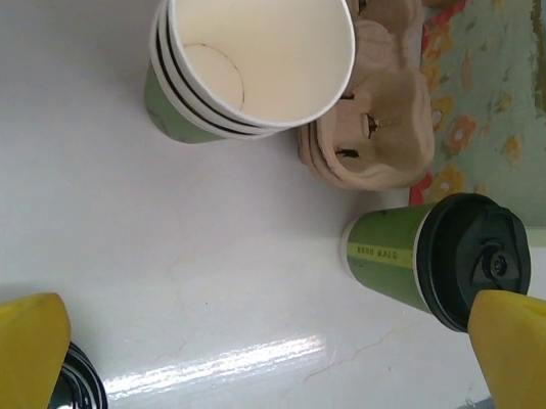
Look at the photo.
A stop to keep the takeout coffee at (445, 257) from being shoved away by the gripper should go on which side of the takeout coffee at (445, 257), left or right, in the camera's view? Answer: right
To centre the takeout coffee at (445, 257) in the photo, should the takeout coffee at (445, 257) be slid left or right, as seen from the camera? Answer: left
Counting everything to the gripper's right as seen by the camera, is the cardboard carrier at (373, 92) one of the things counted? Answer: yes
